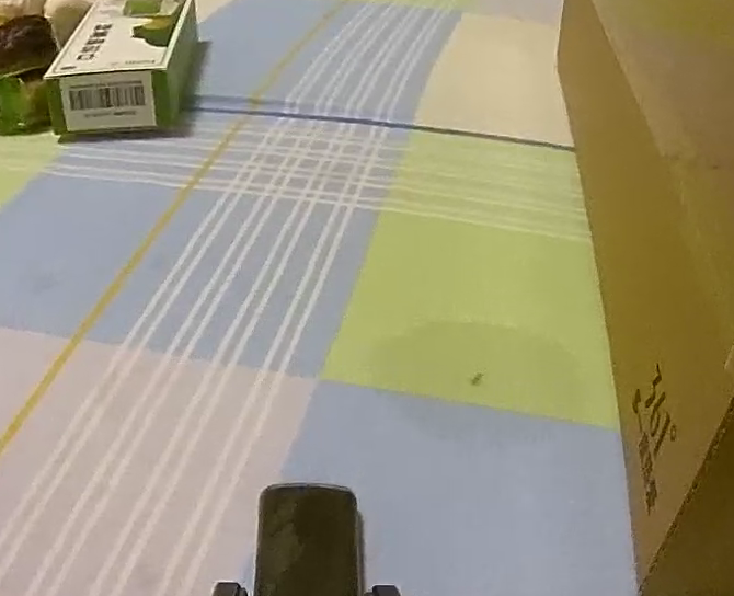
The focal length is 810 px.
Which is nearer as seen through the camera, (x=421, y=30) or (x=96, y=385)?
(x=96, y=385)

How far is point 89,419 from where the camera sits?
0.21 metres

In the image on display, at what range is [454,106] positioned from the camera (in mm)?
382

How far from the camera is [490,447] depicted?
0.690 feet

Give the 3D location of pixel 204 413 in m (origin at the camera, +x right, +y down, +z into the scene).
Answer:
(-0.043, 0.030, 0.214)

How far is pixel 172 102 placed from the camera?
351 millimetres

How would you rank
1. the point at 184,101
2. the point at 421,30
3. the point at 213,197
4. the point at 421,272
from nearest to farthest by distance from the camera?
the point at 421,272
the point at 213,197
the point at 184,101
the point at 421,30

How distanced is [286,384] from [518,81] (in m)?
0.25

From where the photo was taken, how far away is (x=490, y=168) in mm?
337

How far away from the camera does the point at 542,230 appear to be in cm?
30.0

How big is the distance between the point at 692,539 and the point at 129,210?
0.742ft

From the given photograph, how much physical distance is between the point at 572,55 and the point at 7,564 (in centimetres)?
32.3

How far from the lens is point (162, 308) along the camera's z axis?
0.25 meters

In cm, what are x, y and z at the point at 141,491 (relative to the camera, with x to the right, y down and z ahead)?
(-5.5, 4.7, 19.1)

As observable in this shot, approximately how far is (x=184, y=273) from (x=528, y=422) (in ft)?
0.40

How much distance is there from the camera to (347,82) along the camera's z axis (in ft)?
1.31

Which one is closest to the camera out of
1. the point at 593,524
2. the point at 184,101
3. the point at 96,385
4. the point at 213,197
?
the point at 593,524

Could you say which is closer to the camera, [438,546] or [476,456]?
[438,546]

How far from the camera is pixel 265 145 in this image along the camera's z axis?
345 mm

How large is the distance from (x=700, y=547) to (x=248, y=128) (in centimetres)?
26.4

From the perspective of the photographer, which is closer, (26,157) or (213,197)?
(213,197)

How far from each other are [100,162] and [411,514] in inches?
8.47

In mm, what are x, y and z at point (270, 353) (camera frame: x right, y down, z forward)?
(-28, 16, 236)
